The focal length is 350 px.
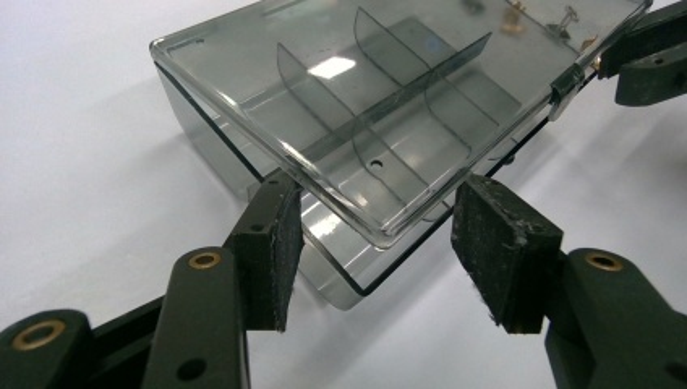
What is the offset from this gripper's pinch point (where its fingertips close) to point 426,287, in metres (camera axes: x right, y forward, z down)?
(0.028, 0.048, 0.040)

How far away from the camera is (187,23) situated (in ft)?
0.698

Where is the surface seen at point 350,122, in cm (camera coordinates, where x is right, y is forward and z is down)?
(0.4, 17.3, -3.6)

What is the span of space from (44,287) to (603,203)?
275 millimetres

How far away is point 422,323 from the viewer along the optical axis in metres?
0.151

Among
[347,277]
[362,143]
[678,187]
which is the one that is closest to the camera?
[347,277]

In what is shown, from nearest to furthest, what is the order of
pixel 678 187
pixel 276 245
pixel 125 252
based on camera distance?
pixel 276 245
pixel 125 252
pixel 678 187

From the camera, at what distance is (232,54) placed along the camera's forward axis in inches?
6.19

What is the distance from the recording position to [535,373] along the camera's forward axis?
150 millimetres

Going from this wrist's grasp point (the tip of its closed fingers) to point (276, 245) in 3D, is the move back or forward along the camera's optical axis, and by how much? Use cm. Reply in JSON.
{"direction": "back", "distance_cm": 3.7}

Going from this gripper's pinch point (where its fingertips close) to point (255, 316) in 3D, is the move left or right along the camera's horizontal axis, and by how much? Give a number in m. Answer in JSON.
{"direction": "left", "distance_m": 0.029}

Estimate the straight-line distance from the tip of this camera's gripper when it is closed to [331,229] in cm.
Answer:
5.3

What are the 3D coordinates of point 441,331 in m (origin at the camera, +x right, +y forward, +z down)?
(0.042, 0.151, 0.059)

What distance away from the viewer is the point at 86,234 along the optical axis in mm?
145

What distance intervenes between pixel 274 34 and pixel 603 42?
153mm

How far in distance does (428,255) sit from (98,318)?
0.139m

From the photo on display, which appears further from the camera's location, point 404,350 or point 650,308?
point 404,350

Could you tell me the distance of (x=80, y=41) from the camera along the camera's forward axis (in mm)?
195

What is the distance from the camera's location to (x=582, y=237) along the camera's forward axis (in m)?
0.188

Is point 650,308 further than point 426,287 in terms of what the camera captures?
No

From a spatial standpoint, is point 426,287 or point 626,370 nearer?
point 626,370

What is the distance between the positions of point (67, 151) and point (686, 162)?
358 millimetres

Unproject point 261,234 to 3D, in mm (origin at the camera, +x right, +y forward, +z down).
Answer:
(-16, 71, 8)

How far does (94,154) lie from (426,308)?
0.551 feet

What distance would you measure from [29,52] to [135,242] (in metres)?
0.131

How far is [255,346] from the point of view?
0.445ft

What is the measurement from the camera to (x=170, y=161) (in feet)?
0.546
